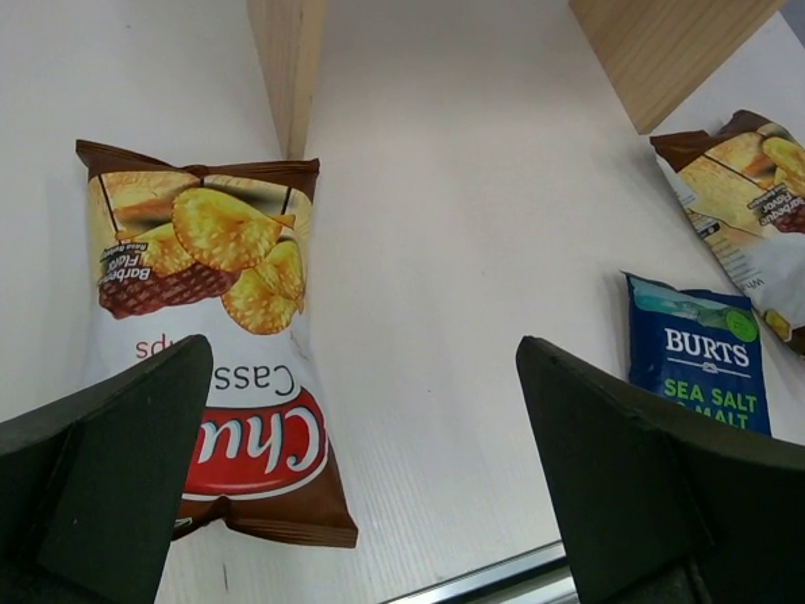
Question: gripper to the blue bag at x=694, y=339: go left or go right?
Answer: Right, I think.

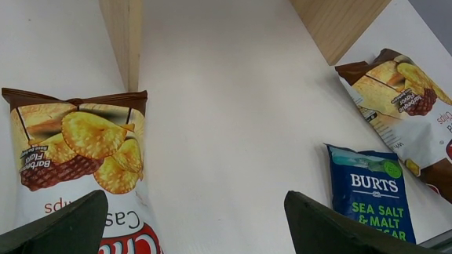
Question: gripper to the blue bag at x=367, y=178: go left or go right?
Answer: Right, I think.

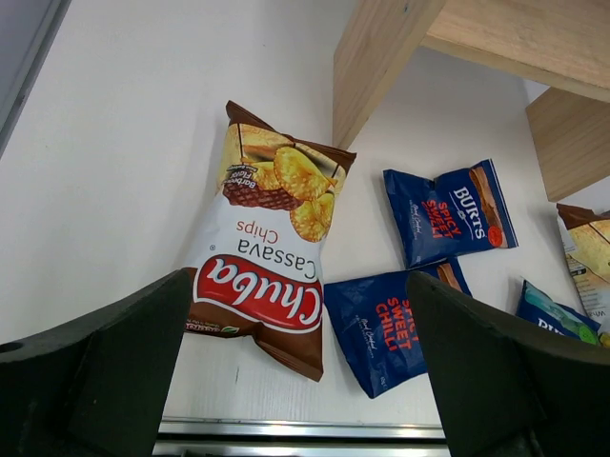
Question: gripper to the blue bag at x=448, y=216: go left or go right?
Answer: Right, I think.

